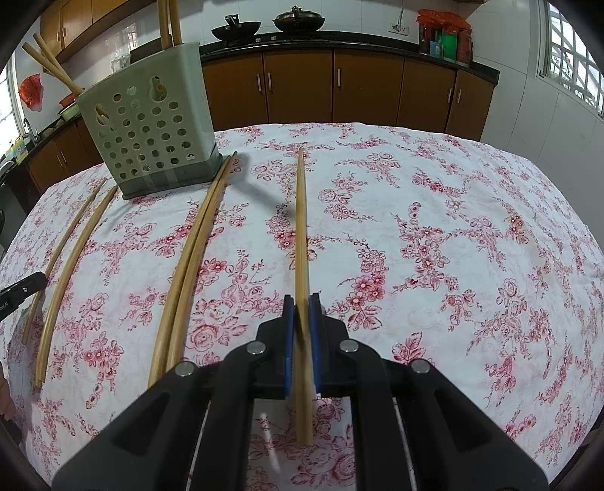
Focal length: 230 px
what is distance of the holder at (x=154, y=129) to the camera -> 16.6 cm.
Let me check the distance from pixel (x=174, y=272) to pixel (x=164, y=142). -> 12.9 cm.
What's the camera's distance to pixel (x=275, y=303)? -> 13.4 cm.
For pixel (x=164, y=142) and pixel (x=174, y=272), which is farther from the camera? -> Pixel (x=164, y=142).
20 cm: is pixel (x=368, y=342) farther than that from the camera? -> Nope.
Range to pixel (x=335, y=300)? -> 13.4 cm.
